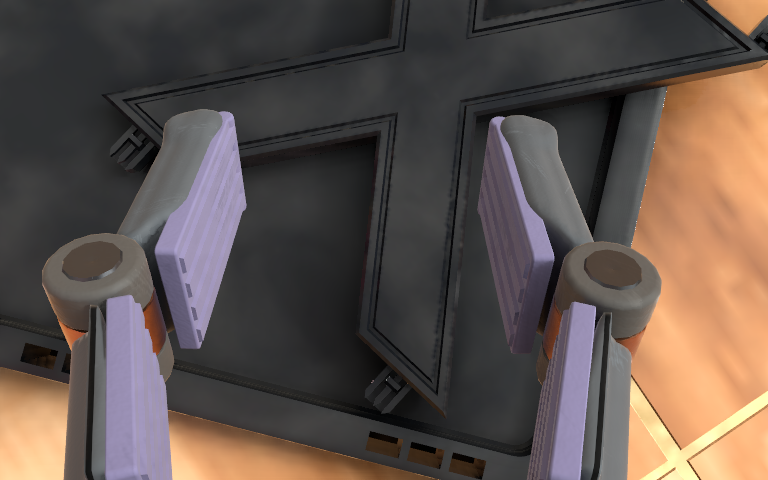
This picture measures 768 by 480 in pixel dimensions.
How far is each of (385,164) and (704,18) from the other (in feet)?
0.34

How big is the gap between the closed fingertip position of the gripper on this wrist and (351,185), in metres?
0.08

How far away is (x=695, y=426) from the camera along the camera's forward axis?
0.22m

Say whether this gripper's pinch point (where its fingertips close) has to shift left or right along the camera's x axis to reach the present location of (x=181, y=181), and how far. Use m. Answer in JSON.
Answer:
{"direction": "left", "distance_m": 0.031}

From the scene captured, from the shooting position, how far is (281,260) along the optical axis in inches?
8.29

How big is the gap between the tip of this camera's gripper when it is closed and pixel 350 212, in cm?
7.6

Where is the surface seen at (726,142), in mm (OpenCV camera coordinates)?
(115, -33, 225)

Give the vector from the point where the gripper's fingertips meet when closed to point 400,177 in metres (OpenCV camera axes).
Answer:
(0.010, -0.010, 0.062)

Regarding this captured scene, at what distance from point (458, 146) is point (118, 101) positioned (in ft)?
0.34

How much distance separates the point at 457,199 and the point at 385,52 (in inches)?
1.97

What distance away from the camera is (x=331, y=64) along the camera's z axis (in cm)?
20.3

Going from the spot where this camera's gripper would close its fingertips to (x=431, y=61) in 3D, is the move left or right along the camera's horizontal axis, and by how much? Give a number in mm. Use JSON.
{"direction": "right", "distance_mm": 19}

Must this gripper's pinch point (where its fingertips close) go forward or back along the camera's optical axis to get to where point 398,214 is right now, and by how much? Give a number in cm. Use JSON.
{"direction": "forward", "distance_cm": 6.1}

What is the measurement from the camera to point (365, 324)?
0.20 metres

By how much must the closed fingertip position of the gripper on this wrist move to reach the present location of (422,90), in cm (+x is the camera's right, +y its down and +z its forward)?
(1.6, -3.6, 6.4)

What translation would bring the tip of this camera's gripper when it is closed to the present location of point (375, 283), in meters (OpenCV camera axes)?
(0.002, 0.022, 0.061)

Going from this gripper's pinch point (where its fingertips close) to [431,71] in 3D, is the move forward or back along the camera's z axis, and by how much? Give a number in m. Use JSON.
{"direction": "forward", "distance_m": 0.064}

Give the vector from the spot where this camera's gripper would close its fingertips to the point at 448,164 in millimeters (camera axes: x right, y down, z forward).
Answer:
(24, -14, 62)

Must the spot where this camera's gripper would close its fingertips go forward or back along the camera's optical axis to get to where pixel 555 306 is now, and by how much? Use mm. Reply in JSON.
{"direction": "back", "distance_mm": 30}

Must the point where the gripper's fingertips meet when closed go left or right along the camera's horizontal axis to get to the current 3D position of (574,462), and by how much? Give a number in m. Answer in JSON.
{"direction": "right", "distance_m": 0.027}
